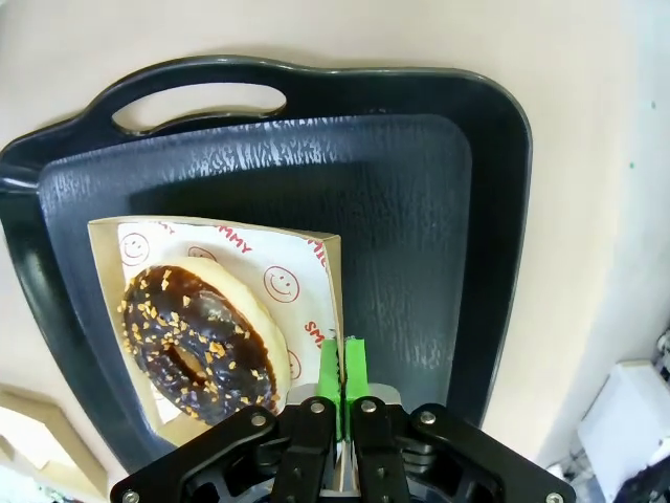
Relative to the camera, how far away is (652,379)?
123.6 cm

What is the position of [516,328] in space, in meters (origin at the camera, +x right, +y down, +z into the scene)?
(0.109, 0.042, 0.210)

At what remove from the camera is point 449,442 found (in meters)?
0.085

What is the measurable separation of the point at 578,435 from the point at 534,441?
6.117 ft

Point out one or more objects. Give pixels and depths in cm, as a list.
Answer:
- textured black tray (419, 210): 17.6 cm
- brown cardboard box (214, 225): 15.0 cm
- chocolate donut (200, 352): 15.2 cm

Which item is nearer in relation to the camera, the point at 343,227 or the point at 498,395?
the point at 343,227

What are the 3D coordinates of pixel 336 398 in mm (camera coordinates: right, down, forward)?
(0, 42, 110)

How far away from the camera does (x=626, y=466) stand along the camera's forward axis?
43.37 inches

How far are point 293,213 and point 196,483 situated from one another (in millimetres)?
130

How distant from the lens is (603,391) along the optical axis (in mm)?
1434

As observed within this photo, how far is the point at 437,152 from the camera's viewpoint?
165 millimetres

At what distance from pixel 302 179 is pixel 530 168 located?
0.102m

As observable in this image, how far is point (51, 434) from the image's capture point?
26.2 cm

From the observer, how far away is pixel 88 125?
147 mm

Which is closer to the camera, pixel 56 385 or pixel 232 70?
pixel 232 70

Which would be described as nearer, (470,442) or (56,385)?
(470,442)

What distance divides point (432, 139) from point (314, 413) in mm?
125

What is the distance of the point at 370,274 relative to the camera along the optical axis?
192 mm
